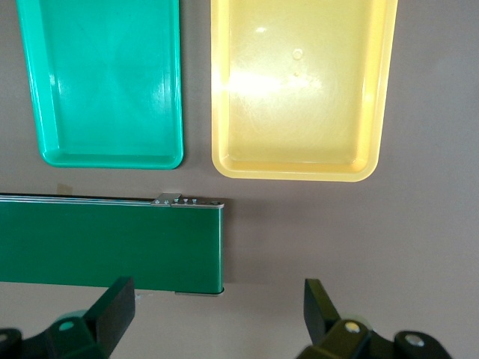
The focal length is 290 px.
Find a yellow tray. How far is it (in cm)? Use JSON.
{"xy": [300, 67], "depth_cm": 45.5}
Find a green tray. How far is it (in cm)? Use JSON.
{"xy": [102, 56], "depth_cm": 47.3}
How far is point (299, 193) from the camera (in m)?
0.502
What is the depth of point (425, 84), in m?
0.447
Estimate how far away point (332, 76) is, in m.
0.454
